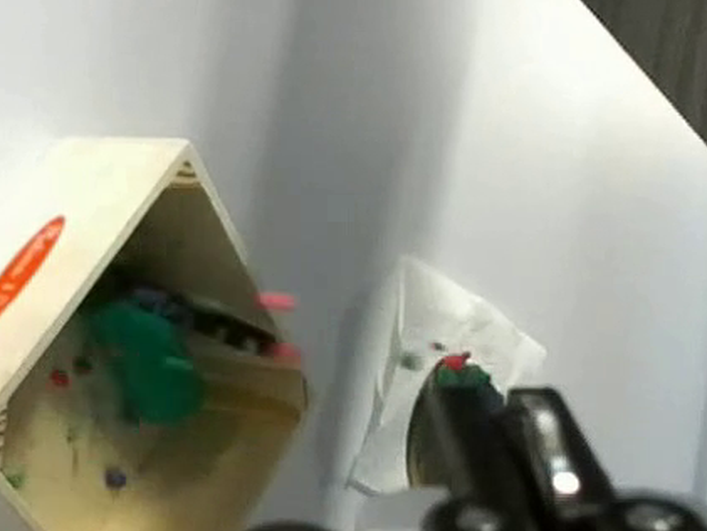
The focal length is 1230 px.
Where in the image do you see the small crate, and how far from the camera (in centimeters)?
(2,348), 36.2 centimeters

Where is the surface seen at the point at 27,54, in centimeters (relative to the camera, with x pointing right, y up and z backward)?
(-11.3, 7.3, -42.4)

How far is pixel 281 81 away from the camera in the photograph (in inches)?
21.69

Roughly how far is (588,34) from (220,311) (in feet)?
1.49

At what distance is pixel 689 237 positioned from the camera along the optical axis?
40.63 inches

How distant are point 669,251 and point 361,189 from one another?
45.4cm

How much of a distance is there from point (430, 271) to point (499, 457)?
529 mm

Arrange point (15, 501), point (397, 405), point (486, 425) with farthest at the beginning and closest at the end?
1. point (397, 405)
2. point (15, 501)
3. point (486, 425)

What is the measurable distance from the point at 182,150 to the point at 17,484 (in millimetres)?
134

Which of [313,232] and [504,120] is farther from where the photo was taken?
[504,120]

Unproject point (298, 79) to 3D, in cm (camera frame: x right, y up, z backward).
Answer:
(-2.6, 8.4, -56.1)

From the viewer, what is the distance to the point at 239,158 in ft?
1.74

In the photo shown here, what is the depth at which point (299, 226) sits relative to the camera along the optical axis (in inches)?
22.50

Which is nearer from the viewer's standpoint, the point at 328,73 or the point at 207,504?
the point at 207,504

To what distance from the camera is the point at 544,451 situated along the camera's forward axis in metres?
0.15

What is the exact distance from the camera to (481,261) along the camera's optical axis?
2.389 feet

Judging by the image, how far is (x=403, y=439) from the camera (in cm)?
66.3

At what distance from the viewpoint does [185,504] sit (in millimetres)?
462
